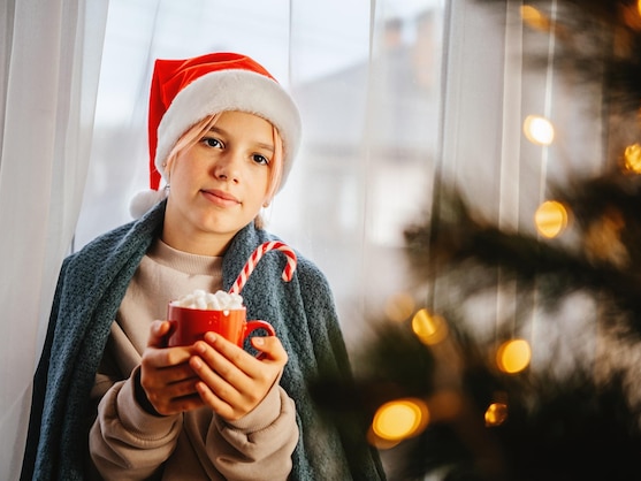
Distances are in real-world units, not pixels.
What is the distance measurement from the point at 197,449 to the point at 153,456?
0.35 feet

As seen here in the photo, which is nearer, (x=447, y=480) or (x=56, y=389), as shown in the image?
(x=447, y=480)

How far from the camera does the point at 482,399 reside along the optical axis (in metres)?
0.38

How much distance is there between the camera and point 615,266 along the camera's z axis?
0.40 metres

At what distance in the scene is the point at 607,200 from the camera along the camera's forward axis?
408 mm

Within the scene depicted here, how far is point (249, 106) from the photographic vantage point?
115 cm

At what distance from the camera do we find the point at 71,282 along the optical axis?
3.91ft

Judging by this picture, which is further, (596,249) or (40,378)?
(40,378)

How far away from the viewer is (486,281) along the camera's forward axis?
0.43 meters

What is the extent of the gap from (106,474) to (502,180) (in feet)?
3.48

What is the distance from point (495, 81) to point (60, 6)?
958mm

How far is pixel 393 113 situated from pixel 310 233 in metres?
0.33

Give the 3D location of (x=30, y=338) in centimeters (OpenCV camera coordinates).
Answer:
(-52, 18, 121)

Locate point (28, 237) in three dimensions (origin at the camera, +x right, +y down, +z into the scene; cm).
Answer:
(-53, -1, 121)

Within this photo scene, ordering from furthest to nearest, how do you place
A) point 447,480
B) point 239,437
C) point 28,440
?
point 28,440 > point 239,437 > point 447,480

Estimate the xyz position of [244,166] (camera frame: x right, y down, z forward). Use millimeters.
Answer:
(-130, -127, 1148)

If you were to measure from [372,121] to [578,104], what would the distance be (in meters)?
0.50

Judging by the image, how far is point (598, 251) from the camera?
1.34 feet

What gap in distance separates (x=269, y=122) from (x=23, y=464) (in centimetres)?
76

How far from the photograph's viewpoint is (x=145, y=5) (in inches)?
53.0

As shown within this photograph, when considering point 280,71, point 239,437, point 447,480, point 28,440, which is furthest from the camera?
point 280,71

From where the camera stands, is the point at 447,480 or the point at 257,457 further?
the point at 257,457

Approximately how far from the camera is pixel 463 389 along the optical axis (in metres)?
0.39
